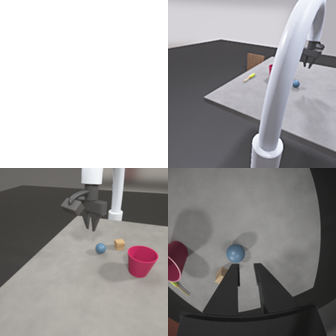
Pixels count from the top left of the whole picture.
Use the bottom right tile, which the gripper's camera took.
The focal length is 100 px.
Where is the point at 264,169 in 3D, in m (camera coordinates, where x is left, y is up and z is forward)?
(-0.031, 0.163, 0.149)

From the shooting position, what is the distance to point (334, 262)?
1521mm

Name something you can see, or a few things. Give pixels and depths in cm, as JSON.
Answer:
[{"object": "screwdriver", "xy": [176, 285], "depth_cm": 27.2}, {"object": "ball", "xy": [235, 253], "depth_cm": 19.8}, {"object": "cube", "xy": [220, 274], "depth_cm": 23.5}]

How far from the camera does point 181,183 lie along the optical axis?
0.131 m

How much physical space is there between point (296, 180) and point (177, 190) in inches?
10.29

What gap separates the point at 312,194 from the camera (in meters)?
0.184

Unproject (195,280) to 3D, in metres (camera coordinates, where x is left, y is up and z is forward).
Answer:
(0.187, -0.098, 0.282)

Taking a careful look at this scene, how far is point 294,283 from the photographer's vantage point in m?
0.351

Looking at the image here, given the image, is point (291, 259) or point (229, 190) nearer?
point (229, 190)

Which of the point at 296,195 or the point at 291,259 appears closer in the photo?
the point at 296,195

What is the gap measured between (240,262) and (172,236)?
0.649 feet

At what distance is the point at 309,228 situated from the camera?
232mm

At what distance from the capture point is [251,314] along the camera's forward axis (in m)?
2.128

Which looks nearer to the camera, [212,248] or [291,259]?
[212,248]

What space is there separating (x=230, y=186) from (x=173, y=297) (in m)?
2.461

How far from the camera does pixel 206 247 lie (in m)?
0.224

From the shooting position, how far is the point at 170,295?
1502 mm

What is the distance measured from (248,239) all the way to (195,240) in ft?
0.429
